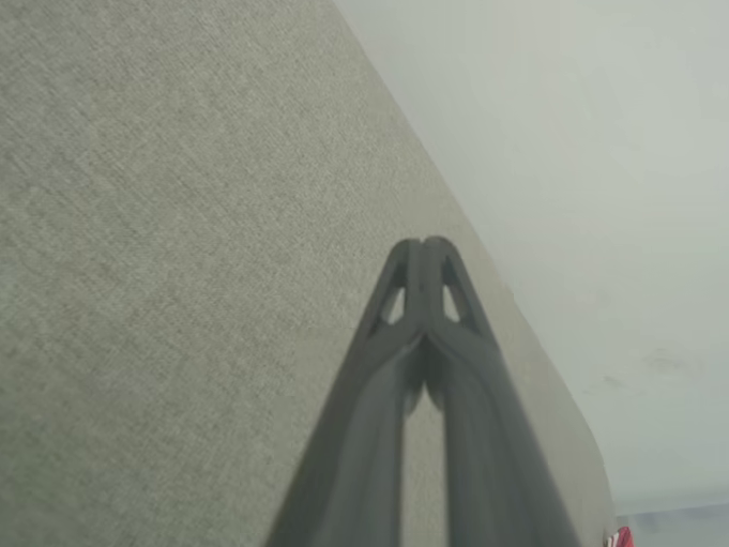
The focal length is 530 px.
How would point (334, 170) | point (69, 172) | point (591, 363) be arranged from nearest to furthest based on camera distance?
point (69, 172), point (334, 170), point (591, 363)

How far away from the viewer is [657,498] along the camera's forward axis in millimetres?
1074

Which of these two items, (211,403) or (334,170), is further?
(334,170)

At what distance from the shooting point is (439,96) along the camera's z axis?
613 mm

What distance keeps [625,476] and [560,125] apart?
0.803 m

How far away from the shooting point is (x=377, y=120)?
1.197 ft

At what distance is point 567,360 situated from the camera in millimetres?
870

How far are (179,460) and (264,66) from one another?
0.621 feet

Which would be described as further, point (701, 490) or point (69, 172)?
point (701, 490)

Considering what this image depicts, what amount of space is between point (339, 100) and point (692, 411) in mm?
892

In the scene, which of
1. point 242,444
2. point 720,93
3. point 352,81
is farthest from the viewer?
point 720,93

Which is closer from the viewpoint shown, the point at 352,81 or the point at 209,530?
the point at 209,530

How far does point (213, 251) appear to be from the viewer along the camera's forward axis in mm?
213

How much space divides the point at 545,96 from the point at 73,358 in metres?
0.562

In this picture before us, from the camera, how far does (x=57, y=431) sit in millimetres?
158

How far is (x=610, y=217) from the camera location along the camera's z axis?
0.673m

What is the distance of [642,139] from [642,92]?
0.062 m

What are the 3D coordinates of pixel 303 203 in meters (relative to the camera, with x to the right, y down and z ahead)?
(-0.030, -0.035, 0.265)

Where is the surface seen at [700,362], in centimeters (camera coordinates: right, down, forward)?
(54.8, 15.0, 80.9)

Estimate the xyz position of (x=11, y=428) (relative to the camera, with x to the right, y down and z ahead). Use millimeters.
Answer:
(-89, 39, 150)

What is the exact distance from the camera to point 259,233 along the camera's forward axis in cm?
23.6

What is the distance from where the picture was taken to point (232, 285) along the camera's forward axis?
8.56 inches

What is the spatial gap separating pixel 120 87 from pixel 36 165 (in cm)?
4.7
